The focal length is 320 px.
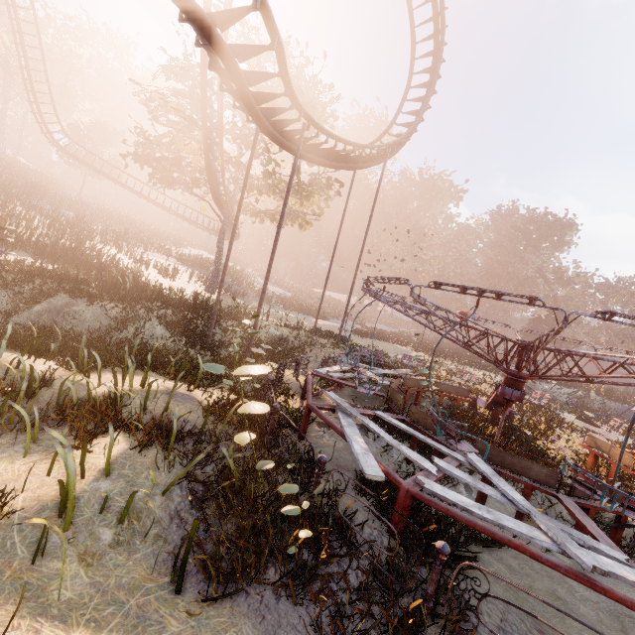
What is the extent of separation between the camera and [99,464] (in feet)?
16.6

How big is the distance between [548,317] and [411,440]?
45485mm

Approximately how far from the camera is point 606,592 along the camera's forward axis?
3789 millimetres

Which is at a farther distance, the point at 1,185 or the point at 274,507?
the point at 1,185

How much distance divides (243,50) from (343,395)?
11.8 meters

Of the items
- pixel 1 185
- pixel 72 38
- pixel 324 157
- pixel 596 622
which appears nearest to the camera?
pixel 596 622

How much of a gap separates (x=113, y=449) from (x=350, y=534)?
4166mm

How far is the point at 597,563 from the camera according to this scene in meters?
3.97

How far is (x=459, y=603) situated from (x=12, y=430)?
7.24 meters

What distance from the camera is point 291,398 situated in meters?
11.1

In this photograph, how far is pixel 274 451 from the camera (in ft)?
20.5

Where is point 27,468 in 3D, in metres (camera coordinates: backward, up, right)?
(-4.61, -2.20, -4.22)

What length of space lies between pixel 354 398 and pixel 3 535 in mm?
11007

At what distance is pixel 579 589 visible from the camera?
5520mm

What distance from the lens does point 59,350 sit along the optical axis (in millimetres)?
10086

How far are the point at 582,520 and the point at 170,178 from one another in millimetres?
28538

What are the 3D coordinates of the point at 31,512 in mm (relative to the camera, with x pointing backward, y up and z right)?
(-4012, -2463, -3617)

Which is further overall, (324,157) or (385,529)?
(324,157)

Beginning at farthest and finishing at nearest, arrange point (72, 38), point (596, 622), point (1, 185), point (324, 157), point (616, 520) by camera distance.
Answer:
1. point (72, 38)
2. point (1, 185)
3. point (324, 157)
4. point (616, 520)
5. point (596, 622)

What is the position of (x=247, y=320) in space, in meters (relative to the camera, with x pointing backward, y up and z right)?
(-4.50, -0.05, -0.99)

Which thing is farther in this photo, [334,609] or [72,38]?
[72,38]

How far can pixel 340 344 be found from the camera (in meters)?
18.4

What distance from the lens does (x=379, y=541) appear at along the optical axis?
4.79 meters
